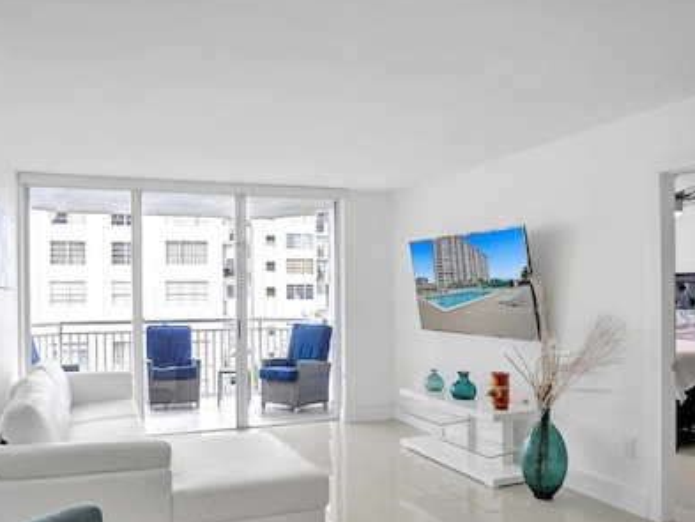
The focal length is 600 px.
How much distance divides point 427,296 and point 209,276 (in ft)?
6.86

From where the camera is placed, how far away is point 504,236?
4.65m

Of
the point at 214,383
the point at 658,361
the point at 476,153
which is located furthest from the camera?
the point at 214,383

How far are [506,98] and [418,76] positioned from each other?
67 centimetres

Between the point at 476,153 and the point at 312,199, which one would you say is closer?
the point at 476,153

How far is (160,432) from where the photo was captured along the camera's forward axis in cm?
550

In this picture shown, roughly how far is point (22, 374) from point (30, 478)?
279 centimetres

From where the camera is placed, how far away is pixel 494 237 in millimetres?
4762

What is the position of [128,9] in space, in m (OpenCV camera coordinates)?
(-0.81, -0.93, 2.15)

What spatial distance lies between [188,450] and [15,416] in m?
1.04

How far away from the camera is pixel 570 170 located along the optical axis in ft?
14.4

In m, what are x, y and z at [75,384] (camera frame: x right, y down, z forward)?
(-2.21, 1.00, 4.59)

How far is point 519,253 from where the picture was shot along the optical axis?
179 inches

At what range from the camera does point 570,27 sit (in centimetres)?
254

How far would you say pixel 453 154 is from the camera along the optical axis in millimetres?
4797

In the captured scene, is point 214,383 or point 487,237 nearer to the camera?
point 487,237

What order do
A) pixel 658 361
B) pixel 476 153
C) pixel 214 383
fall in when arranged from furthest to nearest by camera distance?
1. pixel 214 383
2. pixel 476 153
3. pixel 658 361

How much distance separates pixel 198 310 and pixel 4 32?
373 centimetres

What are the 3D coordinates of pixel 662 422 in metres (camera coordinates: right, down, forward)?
(1.81, 0.94, 3.71)

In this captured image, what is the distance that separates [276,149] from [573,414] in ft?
9.15

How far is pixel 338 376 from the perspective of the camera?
6.30 metres

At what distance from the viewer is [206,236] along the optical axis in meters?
5.78

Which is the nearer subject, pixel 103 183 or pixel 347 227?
pixel 103 183
